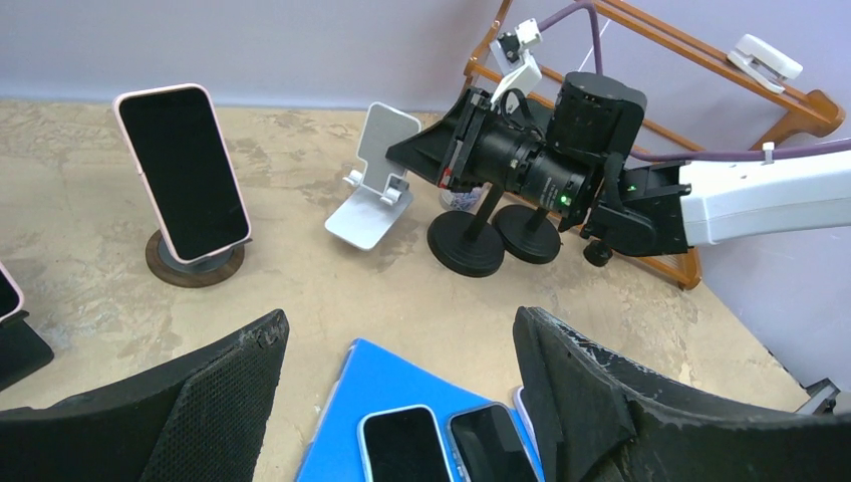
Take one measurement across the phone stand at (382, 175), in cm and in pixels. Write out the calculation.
Real span ~ 15.6 cm
Opposite edges: (355, 246), (406, 113)
Span in pixels = sqrt((406 - 355)**2 + (246 - 113)**2) = 142 px
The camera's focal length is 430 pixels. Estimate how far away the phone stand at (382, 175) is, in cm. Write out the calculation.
Depth = focal length * real span / span in pixels = 430 * 15.6 / 142 = 47.2 cm
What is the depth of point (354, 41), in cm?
67.5
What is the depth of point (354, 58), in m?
0.70
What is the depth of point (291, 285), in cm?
47.3
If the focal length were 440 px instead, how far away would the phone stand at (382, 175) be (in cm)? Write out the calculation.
Depth = focal length * real span / span in pixels = 440 * 15.6 / 142 = 48.3 cm
